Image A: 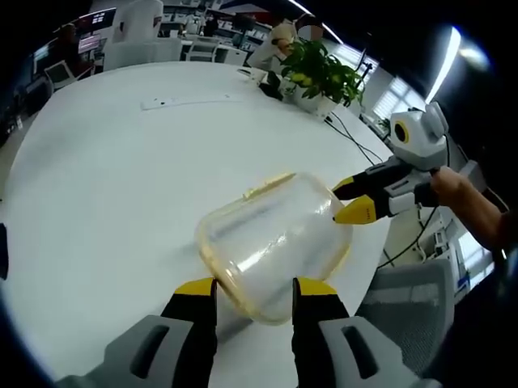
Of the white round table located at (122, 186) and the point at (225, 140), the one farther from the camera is the point at (225, 140).
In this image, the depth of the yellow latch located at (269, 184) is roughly 16.8 cm.
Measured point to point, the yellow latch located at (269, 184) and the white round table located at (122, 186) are 20.0 cm apart.
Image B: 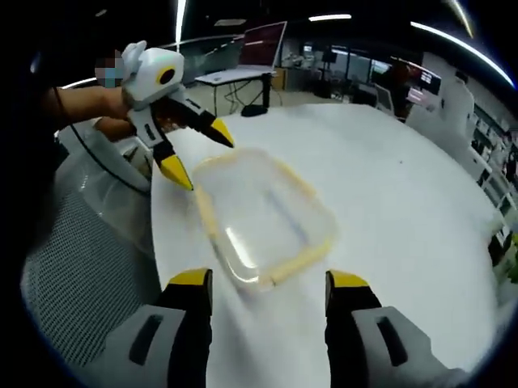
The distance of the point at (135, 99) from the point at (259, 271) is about 24.8 cm.
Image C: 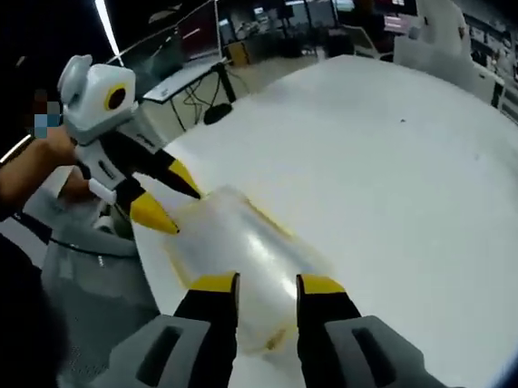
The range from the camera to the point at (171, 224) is 15.9 cm.
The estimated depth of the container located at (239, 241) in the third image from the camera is 25.9 cm.
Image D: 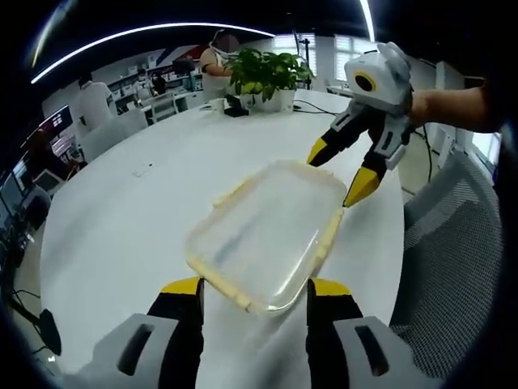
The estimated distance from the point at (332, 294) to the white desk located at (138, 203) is 36.1 cm.
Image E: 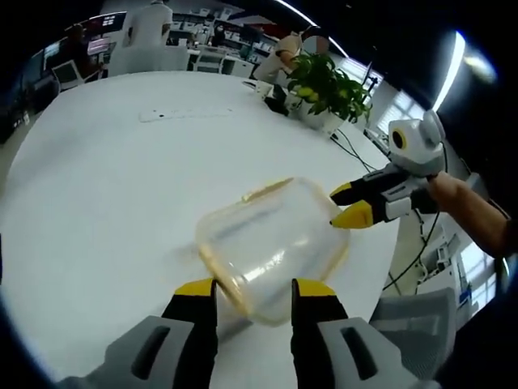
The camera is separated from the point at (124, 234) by 15.2 cm.
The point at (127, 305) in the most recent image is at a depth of 10.9 cm.
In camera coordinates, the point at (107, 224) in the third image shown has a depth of 52.9 cm.
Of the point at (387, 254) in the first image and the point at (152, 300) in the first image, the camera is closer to the point at (152, 300) in the first image.
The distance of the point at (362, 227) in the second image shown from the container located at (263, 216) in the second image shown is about 15.0 cm.
